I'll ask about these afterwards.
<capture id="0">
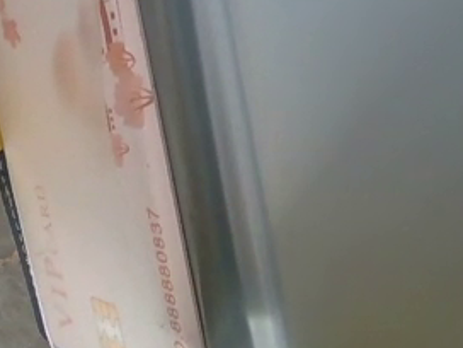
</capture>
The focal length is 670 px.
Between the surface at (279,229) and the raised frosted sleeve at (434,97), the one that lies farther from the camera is the surface at (279,229).
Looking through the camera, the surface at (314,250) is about 0.098 m away.
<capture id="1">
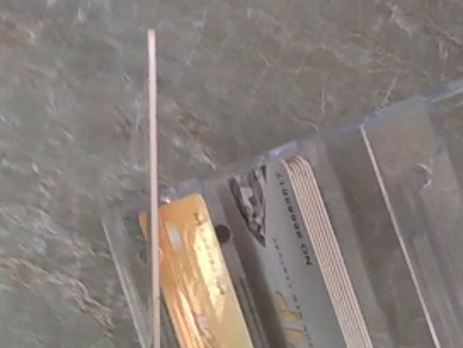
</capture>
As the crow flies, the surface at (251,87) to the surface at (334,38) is 0.037 m.
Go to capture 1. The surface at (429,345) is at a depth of 0.248 m.
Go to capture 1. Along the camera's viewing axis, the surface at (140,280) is 0.235 m out.
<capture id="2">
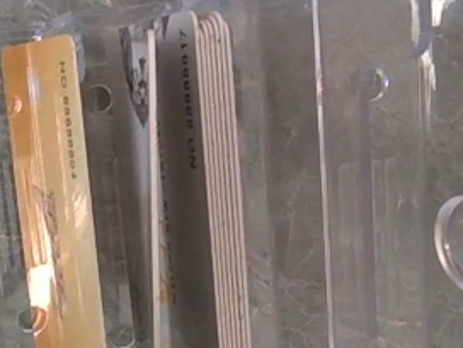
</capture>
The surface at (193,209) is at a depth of 0.122 m.
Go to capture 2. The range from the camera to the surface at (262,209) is 0.201 m.
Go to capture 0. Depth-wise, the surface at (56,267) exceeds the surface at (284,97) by 0.042 m.
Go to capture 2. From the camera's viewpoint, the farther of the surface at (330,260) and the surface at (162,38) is the surface at (330,260).
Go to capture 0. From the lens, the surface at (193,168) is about 0.102 m away.
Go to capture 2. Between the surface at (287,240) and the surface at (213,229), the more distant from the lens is the surface at (287,240).
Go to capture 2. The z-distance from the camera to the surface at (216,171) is 0.116 m.
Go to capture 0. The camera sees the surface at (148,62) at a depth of 0.095 m.
